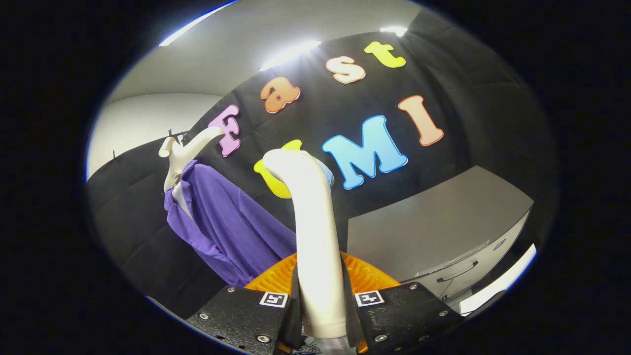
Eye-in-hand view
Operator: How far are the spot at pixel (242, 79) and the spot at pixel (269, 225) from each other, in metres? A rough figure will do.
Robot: 3.23 m.
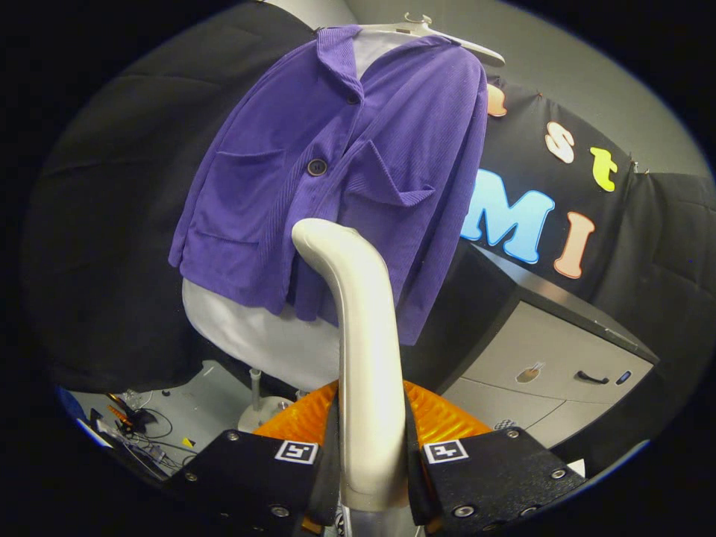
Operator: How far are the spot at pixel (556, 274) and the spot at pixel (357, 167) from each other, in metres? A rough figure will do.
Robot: 0.95 m.
